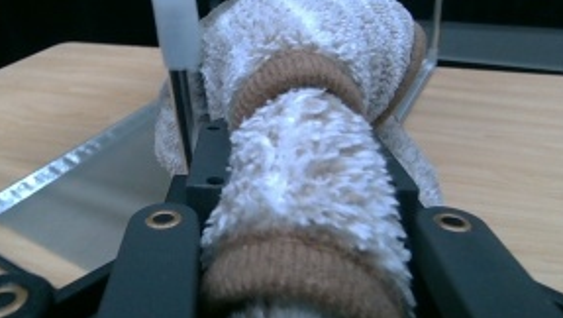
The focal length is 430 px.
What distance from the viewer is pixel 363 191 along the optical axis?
7.6 centimetres

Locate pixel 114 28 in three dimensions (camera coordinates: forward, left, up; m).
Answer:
(1.552, 0.634, 0.496)

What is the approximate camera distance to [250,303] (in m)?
0.064

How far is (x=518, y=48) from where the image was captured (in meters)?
1.547

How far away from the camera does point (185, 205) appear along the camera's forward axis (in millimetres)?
80

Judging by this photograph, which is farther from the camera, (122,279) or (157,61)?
(157,61)

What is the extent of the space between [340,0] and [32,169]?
362 millimetres

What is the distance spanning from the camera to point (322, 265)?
2.55 inches

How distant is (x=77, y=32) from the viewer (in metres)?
1.521

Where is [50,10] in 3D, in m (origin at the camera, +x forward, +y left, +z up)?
(1.440, 0.830, 0.531)

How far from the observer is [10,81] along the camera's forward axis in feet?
1.904

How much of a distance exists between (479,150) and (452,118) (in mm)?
61

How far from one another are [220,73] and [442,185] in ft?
0.875

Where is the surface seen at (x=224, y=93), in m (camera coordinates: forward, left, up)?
(0.123, 0.017, 0.019)

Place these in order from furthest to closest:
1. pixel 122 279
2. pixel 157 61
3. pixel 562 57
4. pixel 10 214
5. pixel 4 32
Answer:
pixel 562 57 > pixel 4 32 > pixel 157 61 > pixel 10 214 > pixel 122 279

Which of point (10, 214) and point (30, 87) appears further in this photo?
point (30, 87)

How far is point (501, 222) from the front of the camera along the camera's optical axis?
12.19 inches

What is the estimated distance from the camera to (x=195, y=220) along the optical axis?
75mm

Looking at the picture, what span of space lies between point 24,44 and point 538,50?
177.5 centimetres

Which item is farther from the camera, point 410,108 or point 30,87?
point 30,87

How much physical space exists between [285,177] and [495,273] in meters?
0.035

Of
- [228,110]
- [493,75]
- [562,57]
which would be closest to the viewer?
[228,110]

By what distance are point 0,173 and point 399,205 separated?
41.0cm
